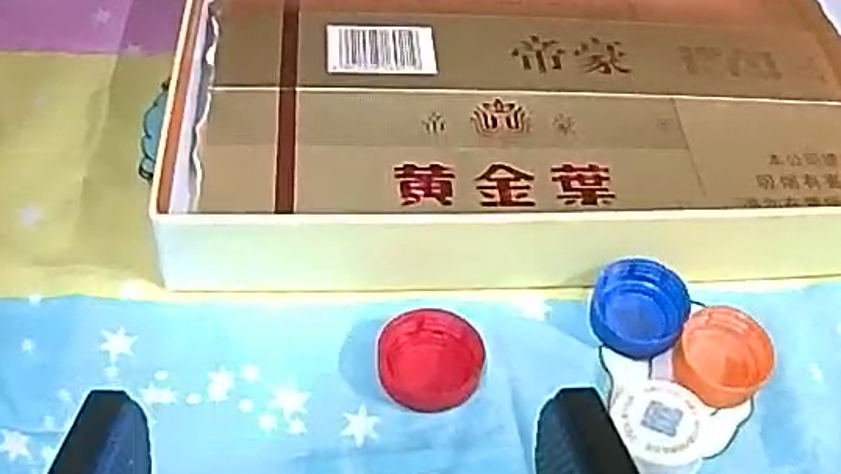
Taking error as where the robot ended minus where it should be, in image x increasing rightward: if it should be at the printed code but ended at the red plastic bottle cap at (430, 357), is the error negative or positive?
Negative

If the robot turns its camera a little to the left, does the blue plastic bottle cap at (641, 302) move toward the middle of the view?
No

With pixel x growing to the right, is the x of the red plastic bottle cap at (430, 357) minus the x of the printed code negative or positive?
Negative

